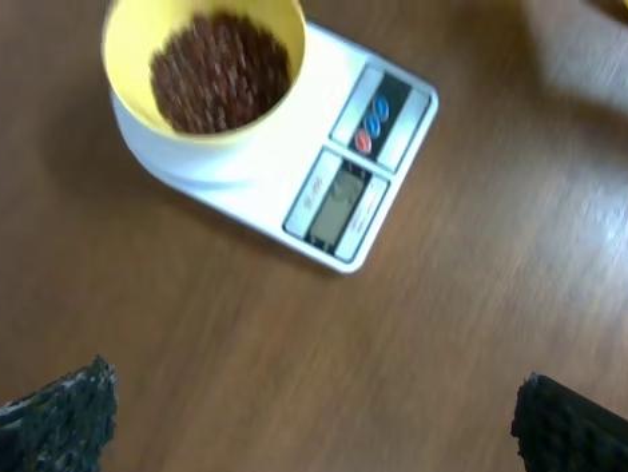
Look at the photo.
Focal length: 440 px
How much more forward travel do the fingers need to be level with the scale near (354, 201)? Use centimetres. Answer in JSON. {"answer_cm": 22.1}
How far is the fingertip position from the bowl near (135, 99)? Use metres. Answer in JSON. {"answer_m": 0.237}
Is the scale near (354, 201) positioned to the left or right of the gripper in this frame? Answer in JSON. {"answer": "right"}
